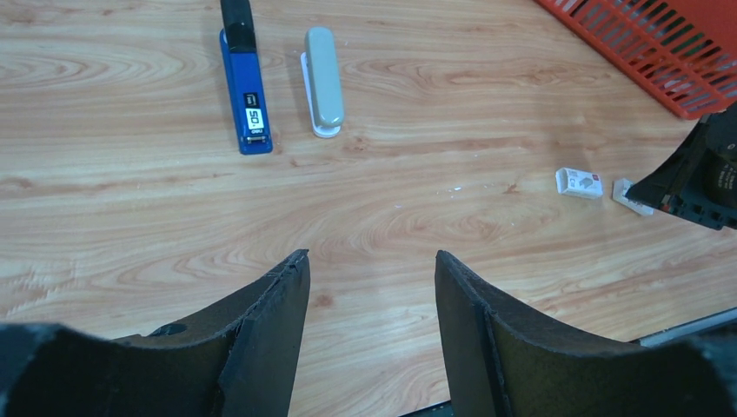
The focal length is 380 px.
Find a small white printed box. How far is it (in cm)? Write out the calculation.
Position in the image: (579, 182)
Endpoints: (555, 179), (602, 187)
Size in pixels = √((602 - 555)² + (187 - 179)²) = 48 px
Actual size ≈ 6.0 cm
Depth = focal length · actual size / size in pixels = 380 · 6.0 / 48 = 47.5 cm
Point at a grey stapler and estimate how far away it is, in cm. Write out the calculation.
Position in the image: (324, 80)
Endpoints: (313, 27), (332, 136)
Size in pixels = √((332 - 313)² + (136 - 27)²) = 111 px
Actual size ≈ 11.1 cm
Depth = focal length · actual size / size in pixels = 380 · 11.1 / 111 = 38.0 cm
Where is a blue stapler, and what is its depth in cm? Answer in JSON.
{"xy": [247, 96], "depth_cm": 34.9}
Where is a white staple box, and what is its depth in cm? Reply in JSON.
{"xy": [631, 196], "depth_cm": 44.0}
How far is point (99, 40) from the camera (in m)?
0.365
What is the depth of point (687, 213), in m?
0.354
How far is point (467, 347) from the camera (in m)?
0.098
